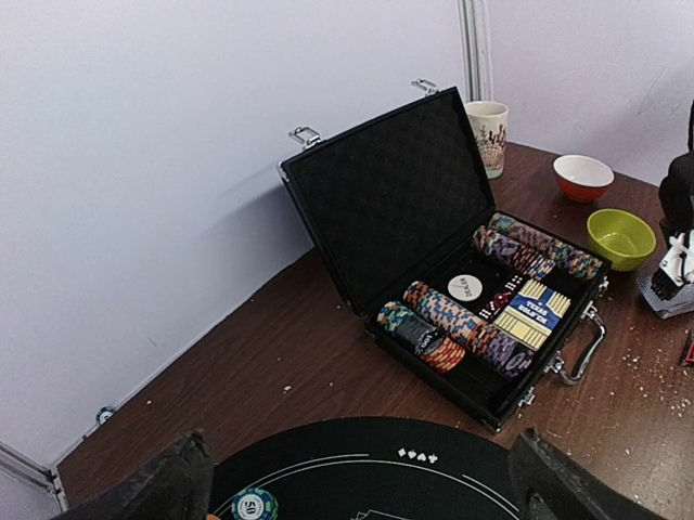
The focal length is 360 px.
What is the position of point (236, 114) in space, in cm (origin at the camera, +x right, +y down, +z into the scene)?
(-16.3, -21.2, 44.6)

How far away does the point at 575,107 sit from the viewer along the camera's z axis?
0.667m

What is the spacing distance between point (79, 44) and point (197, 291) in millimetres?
372

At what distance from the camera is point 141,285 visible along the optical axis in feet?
1.421

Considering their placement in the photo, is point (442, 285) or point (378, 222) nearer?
point (378, 222)

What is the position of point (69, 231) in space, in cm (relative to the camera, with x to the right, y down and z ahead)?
(-33.8, -4.6, 33.6)

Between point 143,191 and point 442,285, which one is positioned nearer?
point 143,191

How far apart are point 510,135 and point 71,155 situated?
3.054 feet

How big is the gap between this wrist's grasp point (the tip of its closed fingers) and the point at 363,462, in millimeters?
285

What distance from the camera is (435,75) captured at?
2.333ft

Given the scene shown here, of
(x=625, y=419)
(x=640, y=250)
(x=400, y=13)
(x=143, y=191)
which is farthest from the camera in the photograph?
(x=400, y=13)

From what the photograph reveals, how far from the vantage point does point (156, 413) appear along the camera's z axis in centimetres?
42.1

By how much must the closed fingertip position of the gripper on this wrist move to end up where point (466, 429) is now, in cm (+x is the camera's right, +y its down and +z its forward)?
(11.4, 11.4, 25.3)

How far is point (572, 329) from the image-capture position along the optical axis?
0.370 meters

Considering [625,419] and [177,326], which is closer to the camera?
[625,419]

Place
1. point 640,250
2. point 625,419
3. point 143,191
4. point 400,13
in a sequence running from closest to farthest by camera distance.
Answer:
point 625,419 → point 143,191 → point 640,250 → point 400,13

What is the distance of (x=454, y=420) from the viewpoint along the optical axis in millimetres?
356

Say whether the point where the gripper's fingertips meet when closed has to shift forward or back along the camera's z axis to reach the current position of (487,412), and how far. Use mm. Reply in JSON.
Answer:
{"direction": "forward", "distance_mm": 230}

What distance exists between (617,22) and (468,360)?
71.0cm

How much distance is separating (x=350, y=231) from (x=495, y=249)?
20.8cm

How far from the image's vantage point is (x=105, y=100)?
314mm

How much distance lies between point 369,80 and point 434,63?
0.694 feet

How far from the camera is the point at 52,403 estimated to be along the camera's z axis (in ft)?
1.207

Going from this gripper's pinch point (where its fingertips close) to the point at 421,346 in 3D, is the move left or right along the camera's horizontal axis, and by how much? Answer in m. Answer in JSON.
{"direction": "right", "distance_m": 0.071}

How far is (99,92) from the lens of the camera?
30.4 centimetres

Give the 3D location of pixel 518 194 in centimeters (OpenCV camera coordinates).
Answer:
(30.3, -14.3, 63.0)

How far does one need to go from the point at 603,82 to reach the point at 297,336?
780 mm
